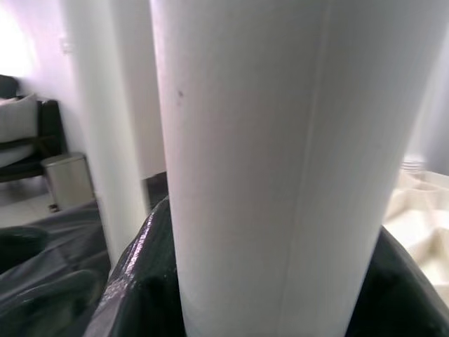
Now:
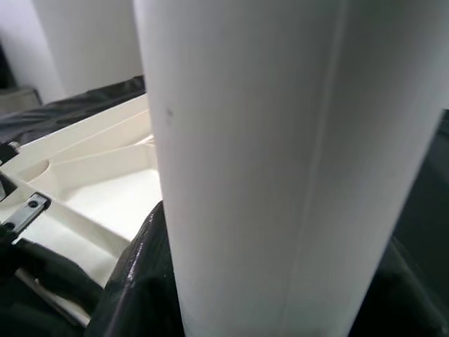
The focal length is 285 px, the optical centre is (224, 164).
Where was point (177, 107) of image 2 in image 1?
moved
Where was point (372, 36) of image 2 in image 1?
out of view
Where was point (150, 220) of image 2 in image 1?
on the gripper
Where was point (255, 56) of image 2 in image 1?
out of view
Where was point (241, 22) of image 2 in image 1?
out of view
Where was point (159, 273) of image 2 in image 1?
on the gripper
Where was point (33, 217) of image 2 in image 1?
out of view
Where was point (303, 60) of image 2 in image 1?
out of view
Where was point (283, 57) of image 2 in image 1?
out of view
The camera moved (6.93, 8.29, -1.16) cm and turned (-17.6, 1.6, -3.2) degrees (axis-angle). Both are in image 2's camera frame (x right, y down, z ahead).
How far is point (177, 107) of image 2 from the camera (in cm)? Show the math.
In image 1: it moved, so can't triangulate
Depth ≈ 4.8 cm
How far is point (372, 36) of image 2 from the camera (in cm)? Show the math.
In image 1: out of view, so can't triangulate
Depth ≈ 3.9 cm
